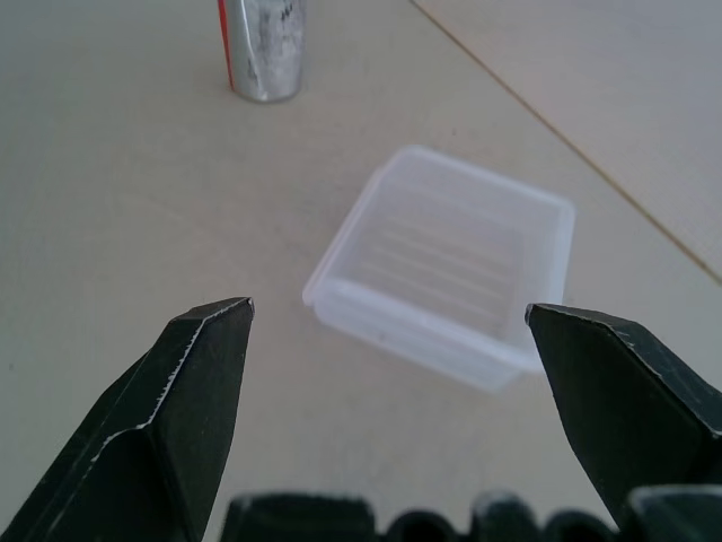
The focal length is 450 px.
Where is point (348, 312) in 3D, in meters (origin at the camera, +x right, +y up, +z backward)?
(-0.004, -0.020, -0.221)

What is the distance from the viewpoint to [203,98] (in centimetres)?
31.8

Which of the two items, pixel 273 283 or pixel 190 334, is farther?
pixel 273 283

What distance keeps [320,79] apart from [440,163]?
0.406 ft

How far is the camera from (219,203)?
0.26 meters

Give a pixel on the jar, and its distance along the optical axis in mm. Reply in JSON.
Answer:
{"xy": [261, 45], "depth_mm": 284}

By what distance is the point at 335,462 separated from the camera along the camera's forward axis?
0.598 feet

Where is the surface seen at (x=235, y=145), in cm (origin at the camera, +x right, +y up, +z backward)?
(-8.0, 8.3, -29.3)

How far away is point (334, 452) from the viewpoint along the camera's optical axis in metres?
0.18

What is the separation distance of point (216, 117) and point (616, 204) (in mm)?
282

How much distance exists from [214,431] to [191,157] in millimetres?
241

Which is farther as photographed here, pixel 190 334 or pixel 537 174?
pixel 537 174

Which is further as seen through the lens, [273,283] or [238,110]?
[238,110]

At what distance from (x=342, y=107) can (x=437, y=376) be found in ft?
0.70

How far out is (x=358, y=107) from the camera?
0.33 meters

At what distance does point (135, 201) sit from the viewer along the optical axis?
0.832 ft

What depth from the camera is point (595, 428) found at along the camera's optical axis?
78 mm

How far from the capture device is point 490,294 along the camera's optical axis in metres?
0.24
